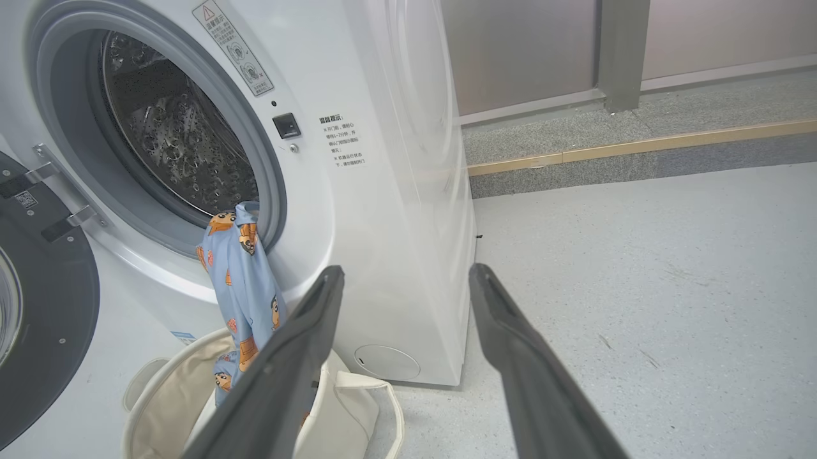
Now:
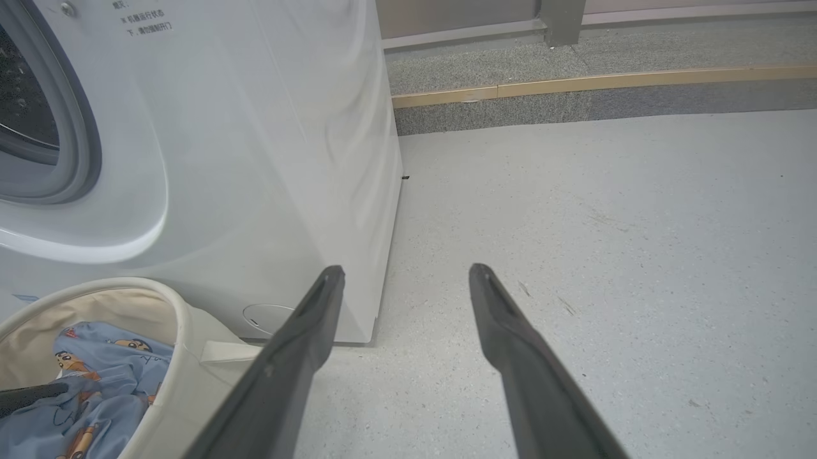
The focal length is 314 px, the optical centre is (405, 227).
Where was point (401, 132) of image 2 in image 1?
[473, 197]
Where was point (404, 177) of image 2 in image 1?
[478, 236]
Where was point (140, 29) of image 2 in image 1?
[344, 163]
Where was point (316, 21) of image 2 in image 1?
[427, 134]
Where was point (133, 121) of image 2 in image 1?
[315, 209]
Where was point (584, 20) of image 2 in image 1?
[643, 86]
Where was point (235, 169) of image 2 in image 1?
[381, 240]
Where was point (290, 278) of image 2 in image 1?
[402, 322]
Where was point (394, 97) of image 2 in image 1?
[467, 167]
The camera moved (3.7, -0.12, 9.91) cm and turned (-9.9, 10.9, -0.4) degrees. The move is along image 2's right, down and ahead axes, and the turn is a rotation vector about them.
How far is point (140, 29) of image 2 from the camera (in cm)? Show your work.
Same point in image 1: (344, 163)
Lens distortion: too large to triangulate
Estimated depth ≈ 17.0 cm
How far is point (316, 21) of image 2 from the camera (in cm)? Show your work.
Same point in image 1: (427, 134)
Lens distortion: small
Without the rotation = (427, 134) rotated by (9.9, -10.9, 0.4) degrees = (367, 70)
Parallax in x = 367 - 316 = 51 px
Pixels from centre = 367 - 405 = -38 px
Depth = (focal length * move right - pixels from centre * move ahead) / parallax = (314 * 3.7 - (-38) * 9.91) / 51 = (1161.8 - (-376.58)) / 51 = 1538.38 / 51 = 30.2 cm
